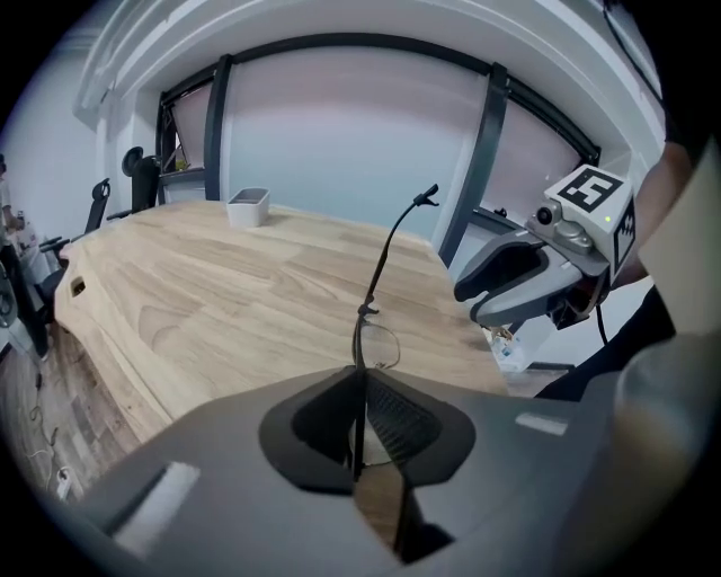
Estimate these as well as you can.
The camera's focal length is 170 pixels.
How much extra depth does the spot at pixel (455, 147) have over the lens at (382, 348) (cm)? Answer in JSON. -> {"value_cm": 53.5}
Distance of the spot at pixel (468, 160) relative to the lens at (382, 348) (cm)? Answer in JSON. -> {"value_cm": 110.6}
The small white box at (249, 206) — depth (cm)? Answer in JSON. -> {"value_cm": 36.9}
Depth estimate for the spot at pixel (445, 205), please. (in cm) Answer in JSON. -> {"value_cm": 88.0}
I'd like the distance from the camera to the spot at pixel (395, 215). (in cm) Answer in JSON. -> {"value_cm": 97.4}
